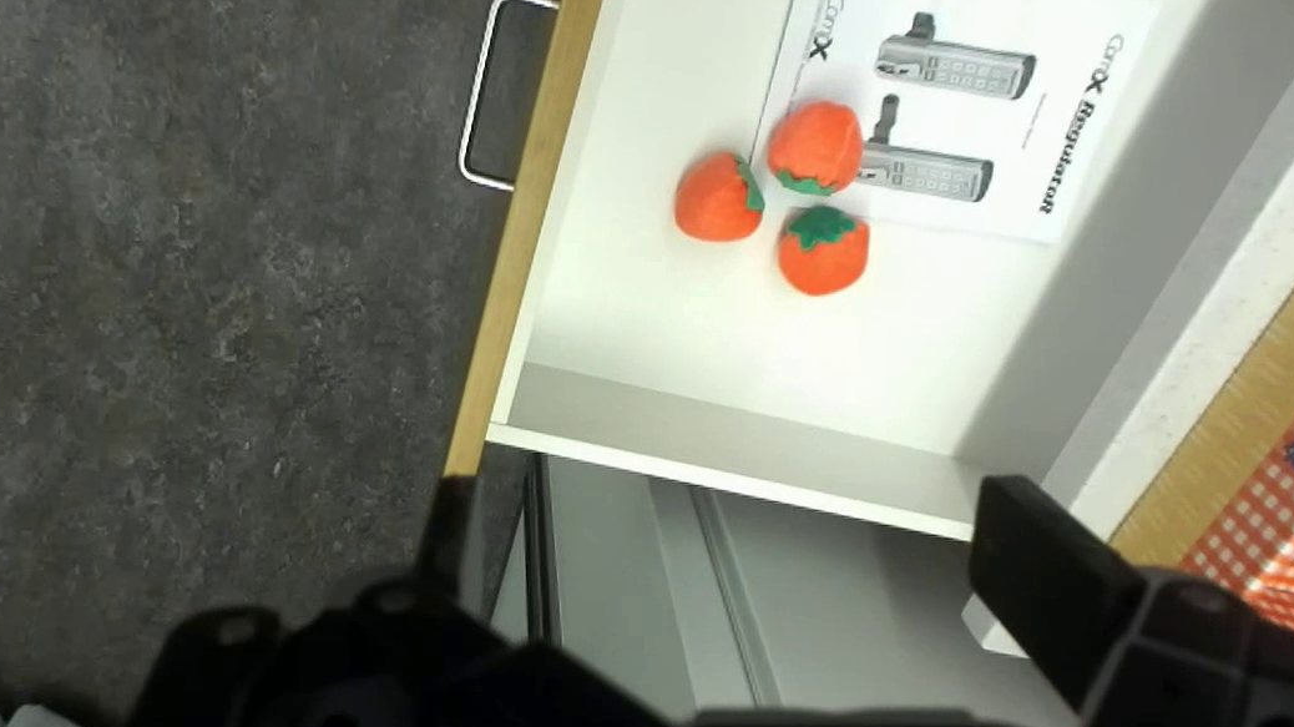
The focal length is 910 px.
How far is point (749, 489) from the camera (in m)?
0.60
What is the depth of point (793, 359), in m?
0.64
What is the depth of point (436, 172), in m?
1.32
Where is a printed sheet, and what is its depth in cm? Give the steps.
Position in the image: (1054, 99)
Endpoints: (773, 70), (1105, 120)
Span in the image = sqrt((1105 - 773)^2 + (120 - 70)^2) = 336 px
Physical span: about 21.0 cm
Depth = focal length * physical span / span in the image = 910 * 21.0 / 336 = 56.9 cm
